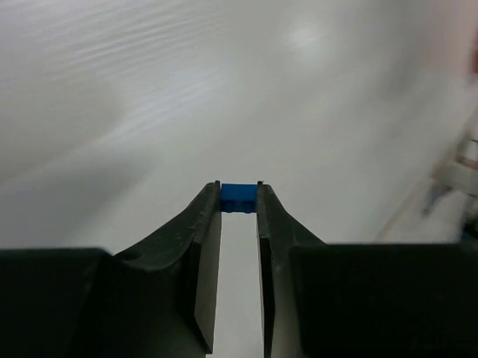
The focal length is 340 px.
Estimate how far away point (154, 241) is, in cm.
8.3
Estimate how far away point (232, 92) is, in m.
0.207
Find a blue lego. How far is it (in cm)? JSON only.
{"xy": [238, 197], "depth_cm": 14.3}
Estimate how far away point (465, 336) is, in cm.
2.9
